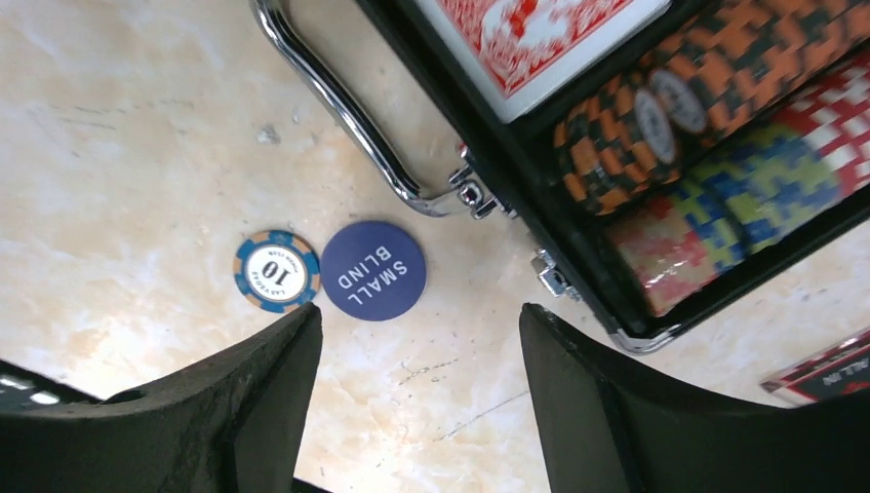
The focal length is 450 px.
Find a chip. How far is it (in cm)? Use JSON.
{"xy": [276, 266], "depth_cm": 20.2}
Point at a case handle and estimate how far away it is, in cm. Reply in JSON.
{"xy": [466, 195], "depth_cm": 16.2}
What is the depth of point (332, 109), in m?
0.17
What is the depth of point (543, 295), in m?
0.21
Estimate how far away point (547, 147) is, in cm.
15.6
